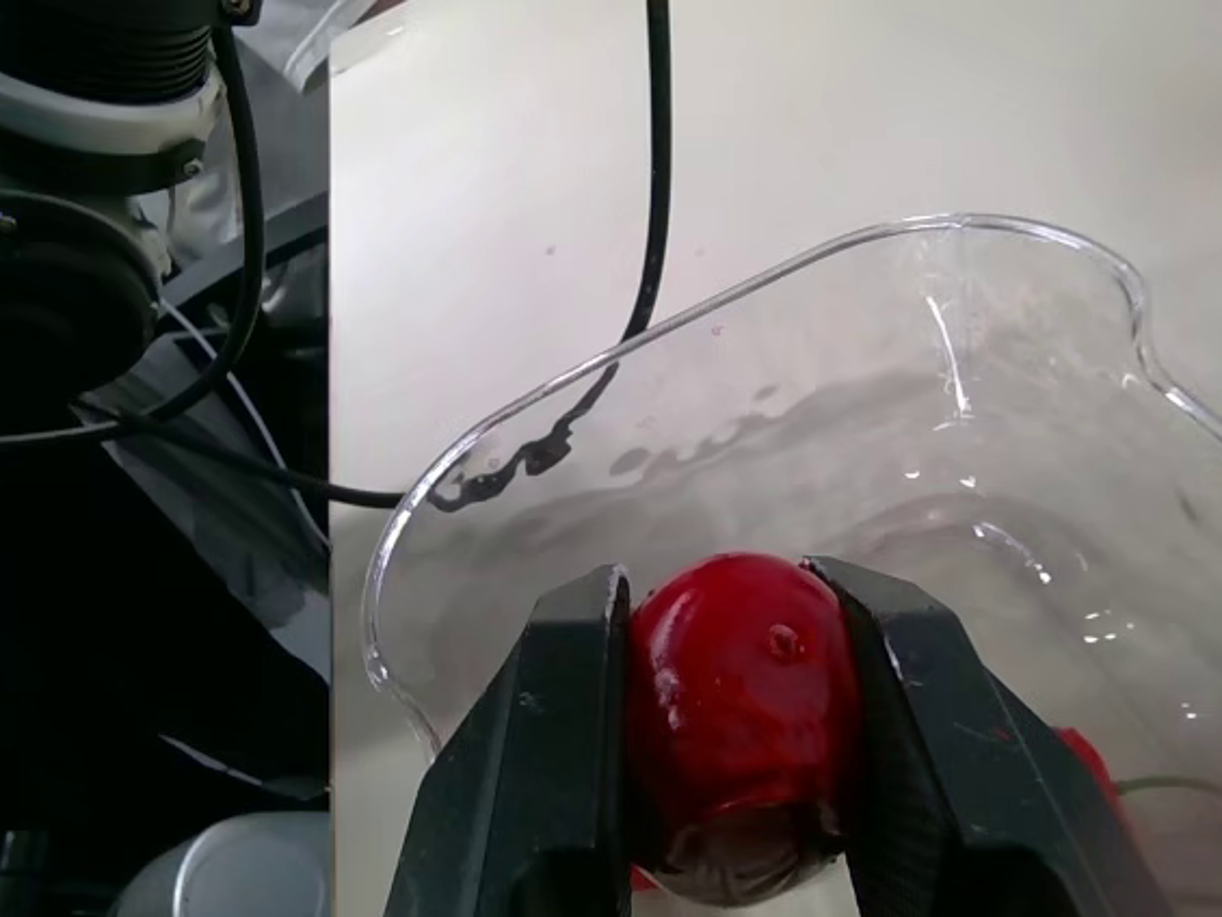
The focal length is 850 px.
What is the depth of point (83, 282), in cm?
21.1
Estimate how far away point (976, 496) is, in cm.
21.2
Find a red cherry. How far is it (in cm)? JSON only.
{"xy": [740, 712], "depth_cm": 6.9}
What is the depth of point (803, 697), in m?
0.071
